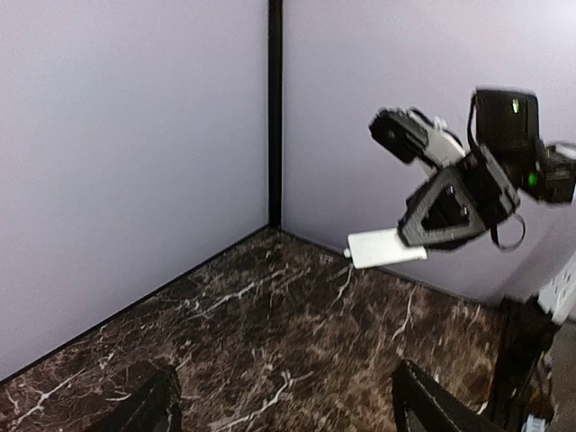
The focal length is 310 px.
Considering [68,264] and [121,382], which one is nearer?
[121,382]

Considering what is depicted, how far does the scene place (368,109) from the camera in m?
0.705

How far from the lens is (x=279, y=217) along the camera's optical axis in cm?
102.3

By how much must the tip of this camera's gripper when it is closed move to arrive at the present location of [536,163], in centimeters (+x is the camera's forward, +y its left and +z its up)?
(15.2, -26.8, 11.1)

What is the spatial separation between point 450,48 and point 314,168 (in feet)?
1.619

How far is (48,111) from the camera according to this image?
0.404 meters

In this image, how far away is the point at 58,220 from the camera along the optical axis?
1.547ft

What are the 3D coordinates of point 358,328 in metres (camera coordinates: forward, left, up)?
(0.578, -0.157, -0.223)

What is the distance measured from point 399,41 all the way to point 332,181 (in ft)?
1.364

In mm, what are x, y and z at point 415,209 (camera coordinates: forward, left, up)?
(222, -104, 6)

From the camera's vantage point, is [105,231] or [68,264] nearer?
[68,264]

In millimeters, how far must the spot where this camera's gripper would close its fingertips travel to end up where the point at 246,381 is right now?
443

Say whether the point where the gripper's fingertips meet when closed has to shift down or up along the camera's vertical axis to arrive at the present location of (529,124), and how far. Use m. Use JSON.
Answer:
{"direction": "up", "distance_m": 0.148}

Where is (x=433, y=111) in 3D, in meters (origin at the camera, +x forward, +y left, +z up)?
(0.604, -0.341, 0.236)

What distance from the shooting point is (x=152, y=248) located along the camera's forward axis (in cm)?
66.6

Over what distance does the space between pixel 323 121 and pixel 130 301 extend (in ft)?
2.185

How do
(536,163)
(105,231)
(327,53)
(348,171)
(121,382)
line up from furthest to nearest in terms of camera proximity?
(348,171), (327,53), (105,231), (121,382), (536,163)

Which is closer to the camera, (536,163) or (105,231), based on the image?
(536,163)

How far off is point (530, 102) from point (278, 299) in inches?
23.14

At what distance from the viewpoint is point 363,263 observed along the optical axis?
204 millimetres

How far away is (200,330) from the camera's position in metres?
0.572

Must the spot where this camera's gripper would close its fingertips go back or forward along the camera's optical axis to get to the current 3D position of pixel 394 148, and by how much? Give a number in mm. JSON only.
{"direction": "forward", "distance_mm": 180}

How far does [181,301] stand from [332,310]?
332 millimetres

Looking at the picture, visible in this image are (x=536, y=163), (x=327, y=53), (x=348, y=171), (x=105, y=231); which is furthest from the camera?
(x=348, y=171)

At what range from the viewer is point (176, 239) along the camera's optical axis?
2.363 ft

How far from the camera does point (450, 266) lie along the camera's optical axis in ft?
2.318

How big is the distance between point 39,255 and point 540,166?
76.1cm
